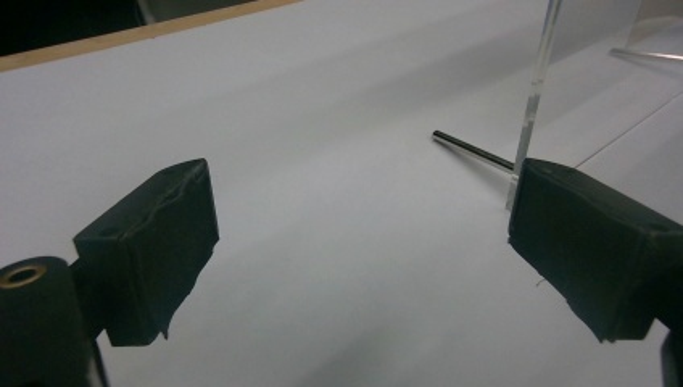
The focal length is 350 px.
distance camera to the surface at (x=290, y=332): 5.4in
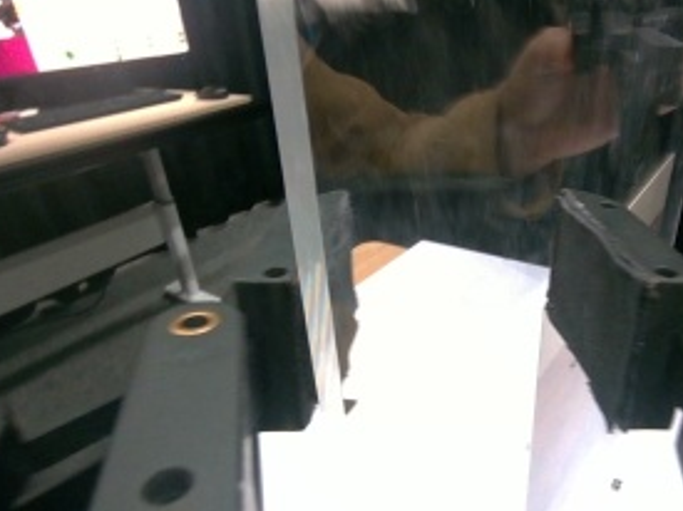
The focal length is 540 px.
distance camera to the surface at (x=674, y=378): 2.9in
